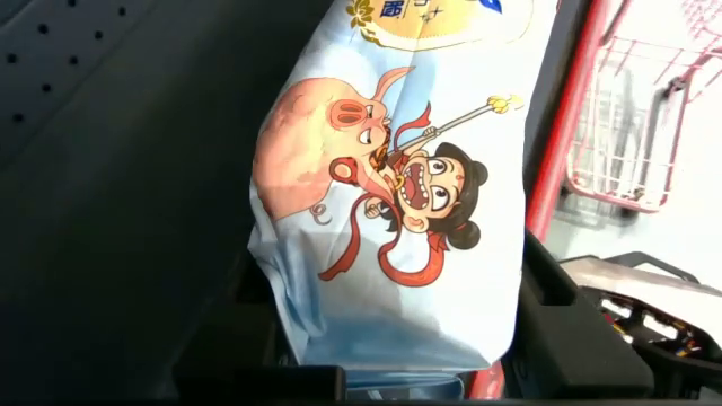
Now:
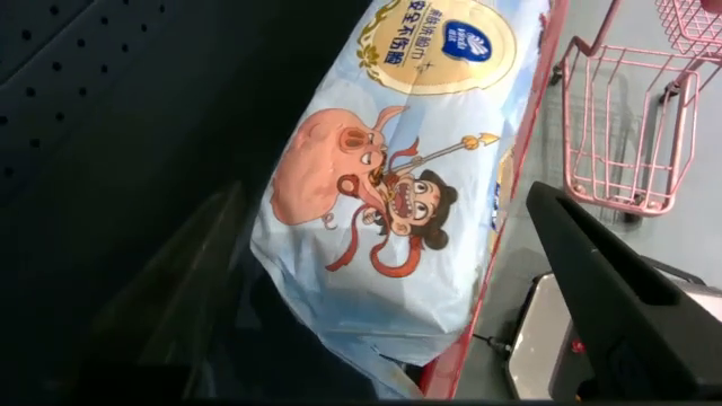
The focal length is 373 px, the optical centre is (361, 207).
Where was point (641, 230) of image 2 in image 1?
[637, 225]
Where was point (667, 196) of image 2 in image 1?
[665, 193]
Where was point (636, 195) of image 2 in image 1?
[635, 190]
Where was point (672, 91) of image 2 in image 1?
[678, 86]
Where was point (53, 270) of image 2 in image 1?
[41, 264]
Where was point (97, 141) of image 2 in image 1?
[91, 118]
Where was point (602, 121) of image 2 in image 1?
[606, 113]
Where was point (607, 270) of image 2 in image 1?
on the gripper
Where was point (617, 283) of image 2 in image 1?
on the gripper
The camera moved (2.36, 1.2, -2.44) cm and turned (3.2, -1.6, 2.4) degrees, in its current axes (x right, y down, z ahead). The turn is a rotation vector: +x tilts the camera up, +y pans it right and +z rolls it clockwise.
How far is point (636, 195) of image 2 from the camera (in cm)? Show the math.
In image 1: (635, 190)
Lens distortion: small
Corrected for the turn = (635, 190) rotated by (-3.2, 1.6, -2.4) degrees = (650, 199)
Shift in x = 650 - 636 = 14 px
Pixels from centre = 650 - 361 = 289 px
Depth = (focal length * move right - pixels from centre * move ahead) / shift = (373 * 2.36 - 289 * (-2.44)) / 14 = (880.28 - (-705.16)) / 14 = 1585.44 / 14 = 113.2 cm
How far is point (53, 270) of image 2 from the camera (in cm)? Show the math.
In image 1: (41, 264)
Lens distortion: small
Corrected for the turn = (41, 264) rotated by (-3.2, 1.6, -2.4) degrees = (58, 297)
Shift in y = 297 - 270 = 27 px
Pixels from centre = 297 - 207 = 90 px
Depth = (focal length * move down - pixels from centre * move ahead) / shift = (373 * 1.2 - 90 * (-2.44)) / 27 = (447.6 - (-219.6)) / 27 = 667.2 / 27 = 24.7 cm
